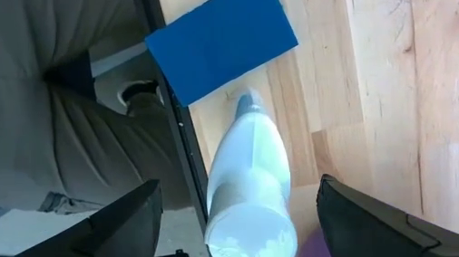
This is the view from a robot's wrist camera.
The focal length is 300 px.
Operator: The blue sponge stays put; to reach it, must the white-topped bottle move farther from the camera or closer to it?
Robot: Farther.
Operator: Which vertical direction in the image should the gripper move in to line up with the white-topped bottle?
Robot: Up.
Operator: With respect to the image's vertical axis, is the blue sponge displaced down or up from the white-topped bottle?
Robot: Up.
